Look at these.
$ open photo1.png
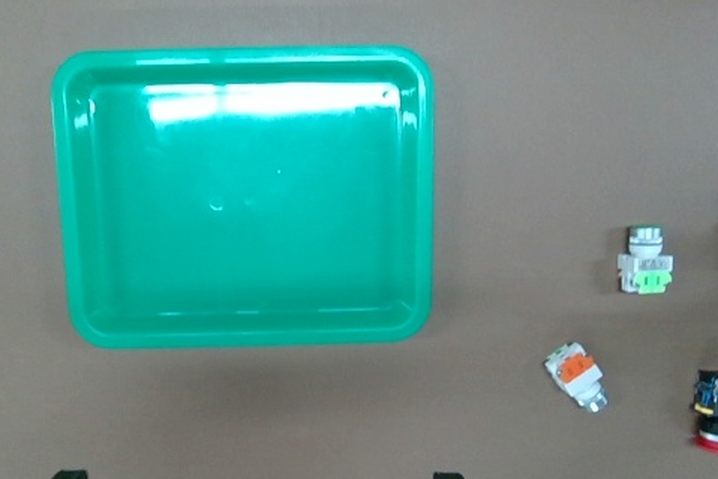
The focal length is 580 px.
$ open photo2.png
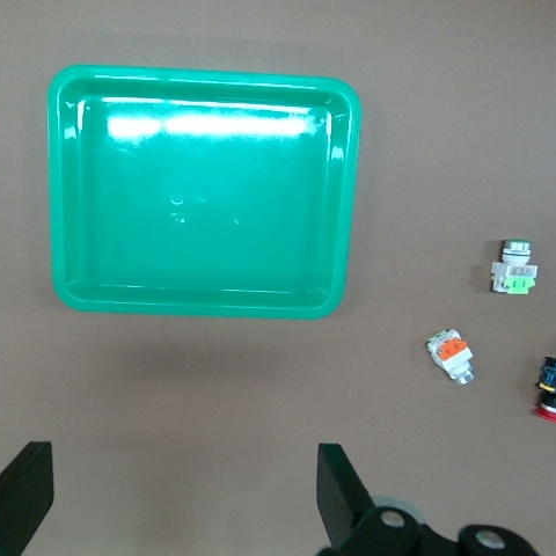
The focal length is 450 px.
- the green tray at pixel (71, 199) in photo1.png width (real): 33.1 cm.
